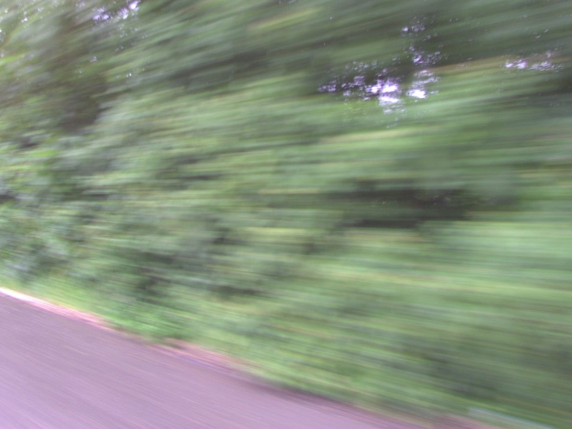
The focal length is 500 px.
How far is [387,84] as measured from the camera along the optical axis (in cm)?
388

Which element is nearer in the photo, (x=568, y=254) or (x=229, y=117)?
(x=568, y=254)

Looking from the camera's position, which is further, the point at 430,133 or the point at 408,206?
the point at 408,206

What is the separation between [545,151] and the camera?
3177 mm

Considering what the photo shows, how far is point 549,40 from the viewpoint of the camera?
3.10 m

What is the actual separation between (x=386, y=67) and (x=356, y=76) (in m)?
0.46

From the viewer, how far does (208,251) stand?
185 inches

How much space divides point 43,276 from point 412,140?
25.6ft

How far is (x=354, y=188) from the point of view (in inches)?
141

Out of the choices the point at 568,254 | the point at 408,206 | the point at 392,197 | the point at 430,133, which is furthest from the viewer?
the point at 408,206

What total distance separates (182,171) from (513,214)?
296 cm

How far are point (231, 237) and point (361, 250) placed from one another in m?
1.40

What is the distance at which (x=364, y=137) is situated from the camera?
137 inches

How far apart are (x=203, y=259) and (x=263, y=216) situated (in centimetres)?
106

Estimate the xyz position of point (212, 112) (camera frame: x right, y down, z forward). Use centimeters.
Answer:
(-60, -82, 408)

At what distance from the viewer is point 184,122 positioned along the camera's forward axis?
430 centimetres

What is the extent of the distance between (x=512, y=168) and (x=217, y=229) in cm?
249

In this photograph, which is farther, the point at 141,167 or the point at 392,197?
the point at 141,167

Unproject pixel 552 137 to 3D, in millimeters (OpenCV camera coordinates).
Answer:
(1755, -499, 3473)

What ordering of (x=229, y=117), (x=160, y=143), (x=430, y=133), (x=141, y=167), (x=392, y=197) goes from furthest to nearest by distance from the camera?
1. (x=141, y=167)
2. (x=160, y=143)
3. (x=229, y=117)
4. (x=392, y=197)
5. (x=430, y=133)

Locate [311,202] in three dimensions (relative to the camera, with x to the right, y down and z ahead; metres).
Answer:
(0.19, -0.09, 3.84)

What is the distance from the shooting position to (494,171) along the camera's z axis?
328cm

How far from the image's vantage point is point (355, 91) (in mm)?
4033
